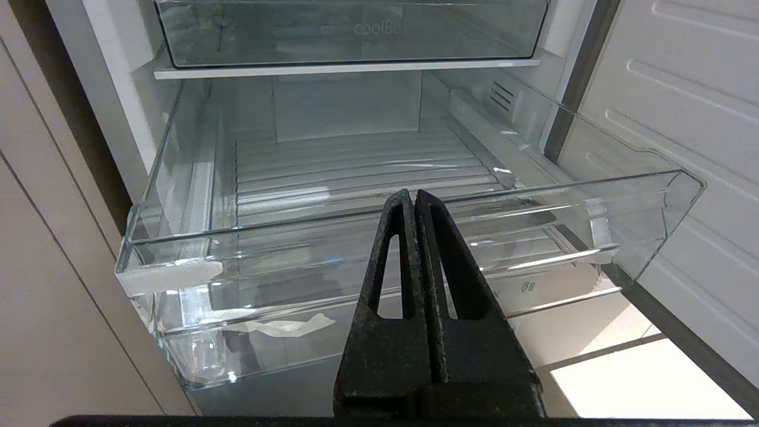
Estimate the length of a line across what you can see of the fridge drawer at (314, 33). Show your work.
True size: about 41.5 cm
Opposite edges: (164, 33), (538, 33)
Size in the image = 538 - 164 = 374 px
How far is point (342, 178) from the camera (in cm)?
52.8
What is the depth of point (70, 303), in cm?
51.5
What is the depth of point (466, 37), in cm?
44.2
